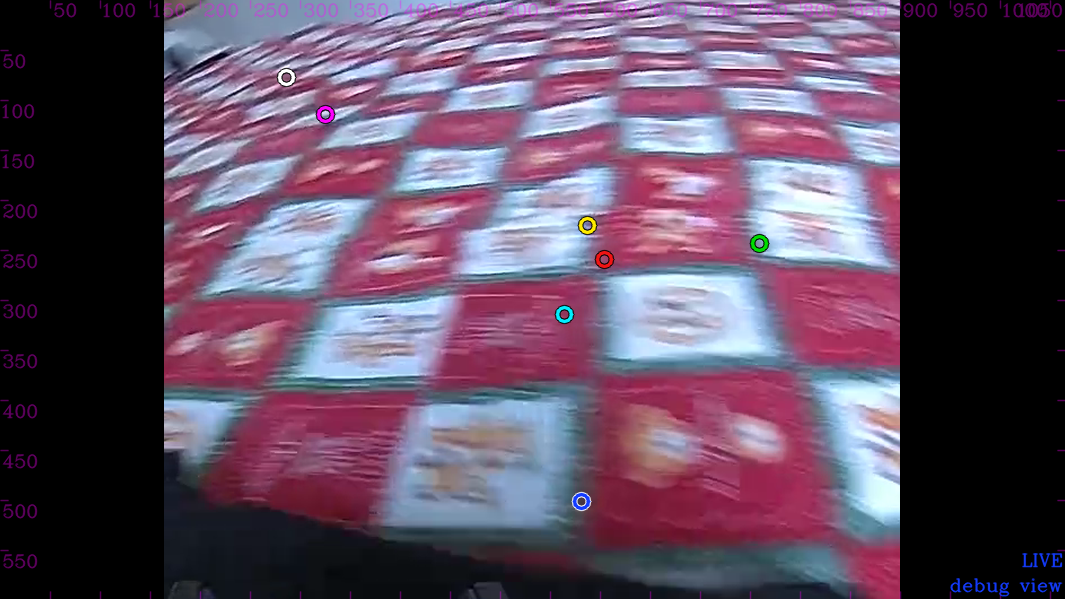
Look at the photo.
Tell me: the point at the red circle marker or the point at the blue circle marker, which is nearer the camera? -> point at the blue circle marker
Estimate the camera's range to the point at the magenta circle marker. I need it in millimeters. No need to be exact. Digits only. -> 768
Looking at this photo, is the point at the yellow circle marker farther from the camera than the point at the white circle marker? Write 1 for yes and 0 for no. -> 0
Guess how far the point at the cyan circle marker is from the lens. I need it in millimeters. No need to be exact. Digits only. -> 375
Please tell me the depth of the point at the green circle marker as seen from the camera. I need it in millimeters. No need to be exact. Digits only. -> 414
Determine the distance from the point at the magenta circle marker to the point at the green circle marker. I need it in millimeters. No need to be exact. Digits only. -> 544
